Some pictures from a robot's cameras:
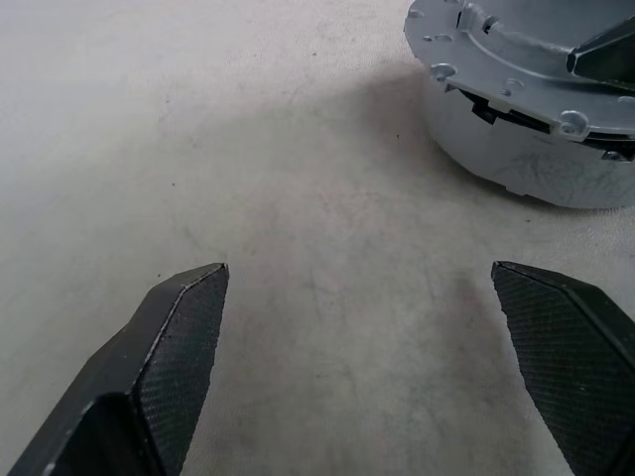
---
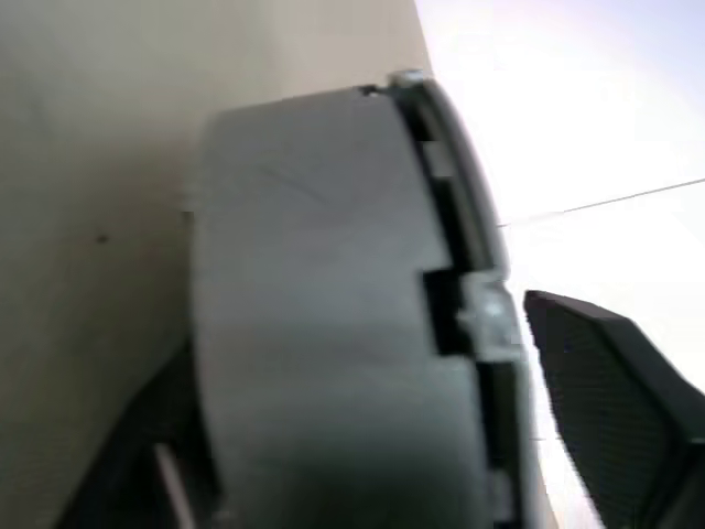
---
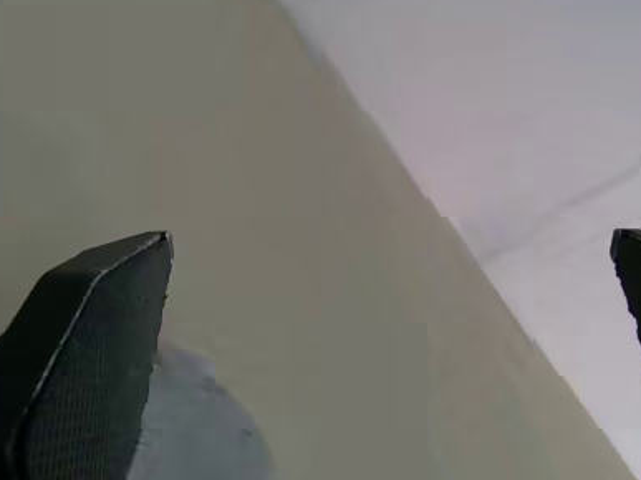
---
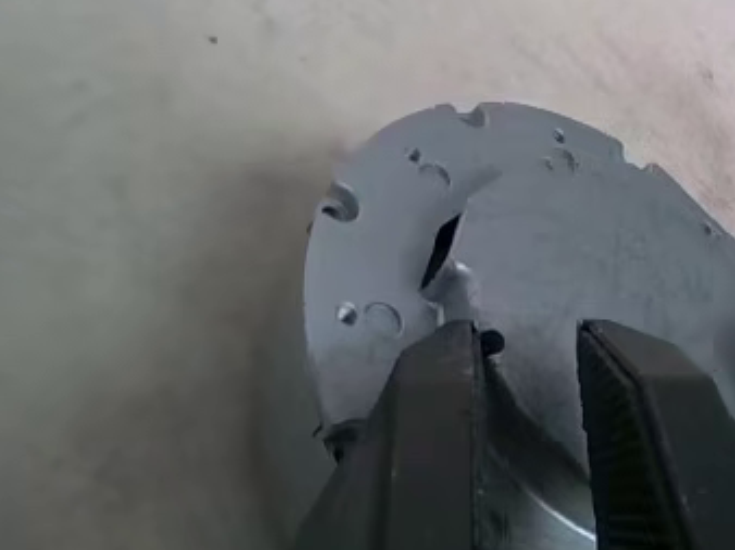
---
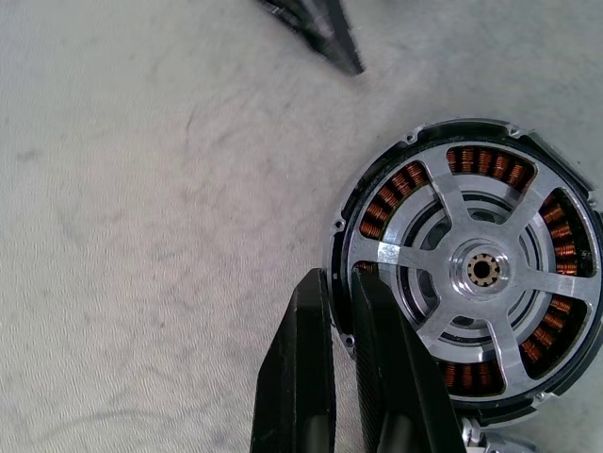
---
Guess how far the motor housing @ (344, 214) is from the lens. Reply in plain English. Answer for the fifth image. In camera coordinates, the motor housing @ (344, 214) has a depth of 10.6 centimeters.
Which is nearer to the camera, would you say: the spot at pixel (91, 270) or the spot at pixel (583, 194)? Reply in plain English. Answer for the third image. Between the spot at pixel (91, 270) and the spot at pixel (583, 194), the one that comes first in depth is the spot at pixel (91, 270).
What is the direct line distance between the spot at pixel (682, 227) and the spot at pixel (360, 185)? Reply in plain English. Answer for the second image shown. As the crow flies, the spot at pixel (682, 227) to the spot at pixel (360, 185) is 61.7 centimeters.
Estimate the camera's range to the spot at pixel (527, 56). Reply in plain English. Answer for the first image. The spot at pixel (527, 56) appears at a camera distance of 9.6 centimeters.
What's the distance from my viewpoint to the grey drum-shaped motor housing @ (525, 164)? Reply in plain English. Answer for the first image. The grey drum-shaped motor housing @ (525, 164) sits 11.1 centimeters from the camera.
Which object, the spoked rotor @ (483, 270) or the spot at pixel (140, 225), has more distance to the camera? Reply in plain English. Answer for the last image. Checking the spoked rotor @ (483, 270) against the spot at pixel (140, 225), the farther from the camera turns out to be the spot at pixel (140, 225).
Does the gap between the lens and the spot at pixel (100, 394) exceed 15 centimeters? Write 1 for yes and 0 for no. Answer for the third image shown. 0
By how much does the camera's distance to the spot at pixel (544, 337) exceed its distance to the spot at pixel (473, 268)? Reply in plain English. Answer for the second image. The front-to-back separation from the spot at pixel (473, 268) back to the spot at pixel (544, 337) is 3.0 centimeters.
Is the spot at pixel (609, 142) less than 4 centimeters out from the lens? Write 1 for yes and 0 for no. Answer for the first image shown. 0
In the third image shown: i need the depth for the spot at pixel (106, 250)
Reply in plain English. Measured from the camera, the spot at pixel (106, 250) is 8.7 centimeters away.
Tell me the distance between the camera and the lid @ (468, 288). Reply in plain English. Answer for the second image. The scene depth at the lid @ (468, 288) is 6.2 centimeters.
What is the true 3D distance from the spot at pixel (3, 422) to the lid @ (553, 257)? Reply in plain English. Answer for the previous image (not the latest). The lid @ (553, 257) lies at a distance from the spot at pixel (3, 422) of about 7.7 centimeters.
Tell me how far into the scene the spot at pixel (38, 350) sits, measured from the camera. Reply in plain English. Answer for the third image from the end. Relative to the camera, the spot at pixel (38, 350) sits at a depth of 6.4 centimeters.
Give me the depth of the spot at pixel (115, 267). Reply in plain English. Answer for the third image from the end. The distance between the lens and the spot at pixel (115, 267) is 7.9 centimeters.
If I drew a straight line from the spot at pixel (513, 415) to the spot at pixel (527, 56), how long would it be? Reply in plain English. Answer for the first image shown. The distance separating the spot at pixel (513, 415) and the spot at pixel (527, 56) is roughly 8.5 centimeters.
